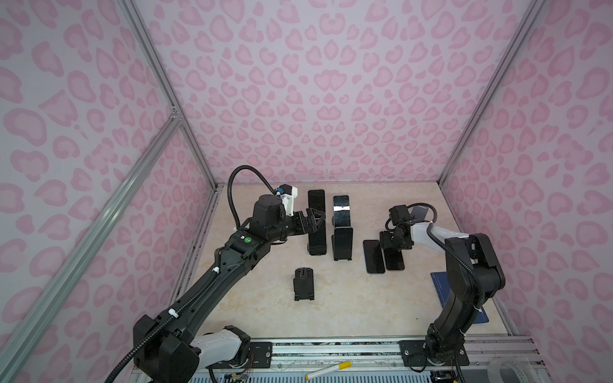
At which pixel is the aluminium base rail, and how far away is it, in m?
(367, 360), 0.740 m
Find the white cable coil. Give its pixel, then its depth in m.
(522, 366), 0.692 m
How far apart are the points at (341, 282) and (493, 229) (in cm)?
63.3
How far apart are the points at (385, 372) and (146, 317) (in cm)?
67.4
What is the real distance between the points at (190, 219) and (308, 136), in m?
0.640
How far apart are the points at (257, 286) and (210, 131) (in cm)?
67.4
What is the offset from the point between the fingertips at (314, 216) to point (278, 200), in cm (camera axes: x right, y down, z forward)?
-8.7, -4.7, -16.6
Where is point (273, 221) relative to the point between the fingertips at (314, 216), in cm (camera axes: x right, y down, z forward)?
-9.9, 0.4, -16.7
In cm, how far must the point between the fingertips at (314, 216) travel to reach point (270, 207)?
21.7
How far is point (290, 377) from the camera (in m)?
0.715
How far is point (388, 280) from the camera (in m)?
0.910
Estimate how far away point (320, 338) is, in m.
0.793
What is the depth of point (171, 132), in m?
0.859
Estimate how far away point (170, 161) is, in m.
0.929
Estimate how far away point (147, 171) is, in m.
0.743
